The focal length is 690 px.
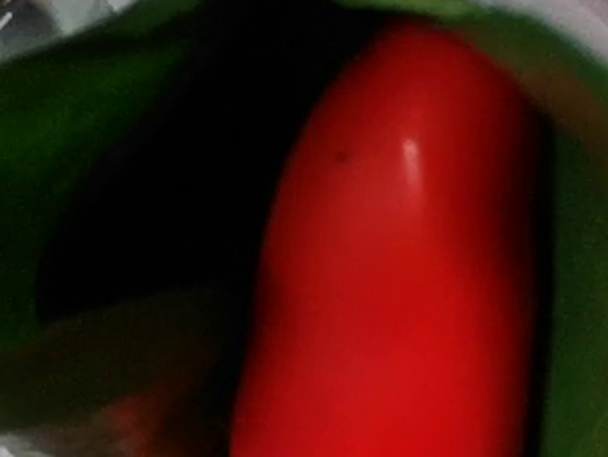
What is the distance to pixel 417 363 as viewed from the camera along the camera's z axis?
5.7 cm

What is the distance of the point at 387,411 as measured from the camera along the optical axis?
5.8 cm

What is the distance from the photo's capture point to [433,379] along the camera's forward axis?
5.8 cm

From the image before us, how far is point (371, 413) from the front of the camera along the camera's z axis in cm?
5.8

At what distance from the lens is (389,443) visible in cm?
5.8
